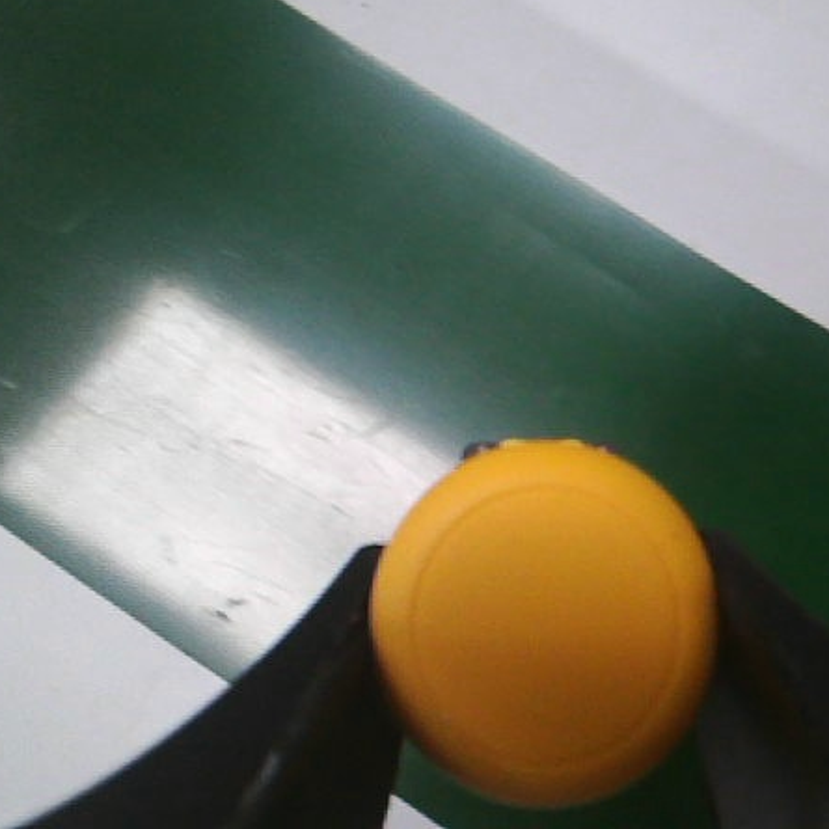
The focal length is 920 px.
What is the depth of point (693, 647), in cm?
9.4
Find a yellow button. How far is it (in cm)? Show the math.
Pixel: (543, 600)
Edges: (423, 498), (672, 747)
Size in pixels = sqrt((672 - 423)^2 + (747 - 498)^2) = 352 px
Physical size ≈ 3.6 cm
Distance from the camera = focal length * physical size / size in pixels = 920 * 3.6 / 352 = 9.4 cm
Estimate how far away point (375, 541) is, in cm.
22.0
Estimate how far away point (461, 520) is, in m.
0.097
